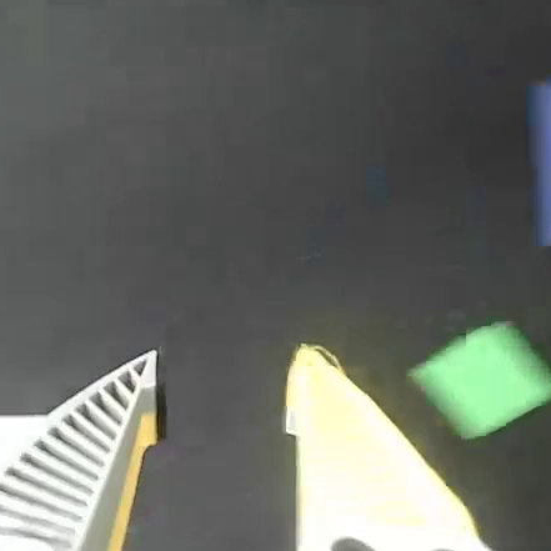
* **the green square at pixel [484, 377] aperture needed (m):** 0.05
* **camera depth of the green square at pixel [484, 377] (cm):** 24
